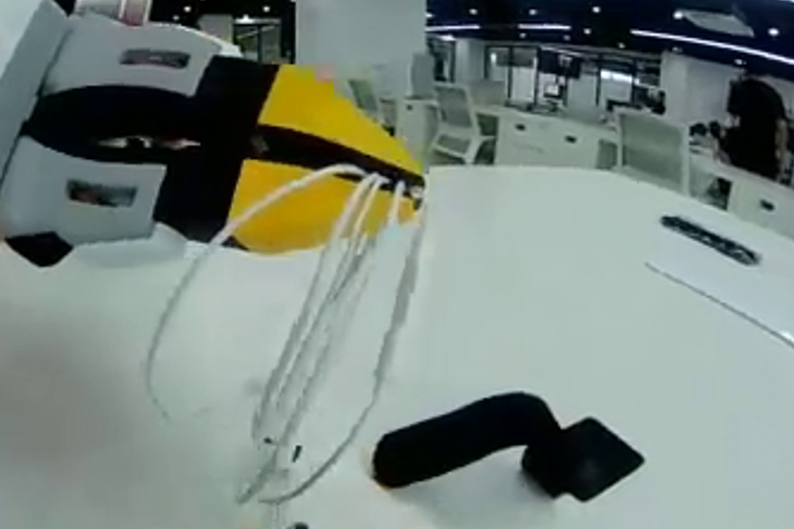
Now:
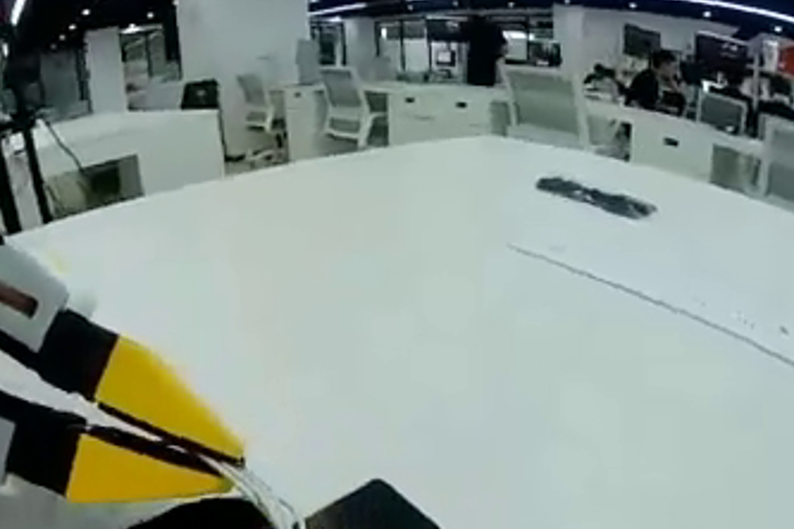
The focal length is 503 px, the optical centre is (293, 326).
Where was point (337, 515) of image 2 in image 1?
[546, 443]
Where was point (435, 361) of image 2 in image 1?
[600, 340]
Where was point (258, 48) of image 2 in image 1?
[373, 56]
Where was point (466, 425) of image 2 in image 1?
[633, 391]
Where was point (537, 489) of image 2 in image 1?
[692, 446]
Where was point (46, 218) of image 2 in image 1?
hidden
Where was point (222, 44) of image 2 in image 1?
[338, 46]
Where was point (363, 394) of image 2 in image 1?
[547, 355]
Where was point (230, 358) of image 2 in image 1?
[422, 311]
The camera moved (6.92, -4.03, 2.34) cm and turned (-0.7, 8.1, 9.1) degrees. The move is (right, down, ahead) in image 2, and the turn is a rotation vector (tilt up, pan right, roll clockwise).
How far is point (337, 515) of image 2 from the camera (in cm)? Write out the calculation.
In image 1: (546, 443)
Lens distortion: too large to triangulate
Estimated depth ≈ 18.2 cm
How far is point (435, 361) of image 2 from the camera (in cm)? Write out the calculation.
In image 1: (600, 340)
Lens distortion: too large to triangulate
Estimated depth ≈ 26.5 cm
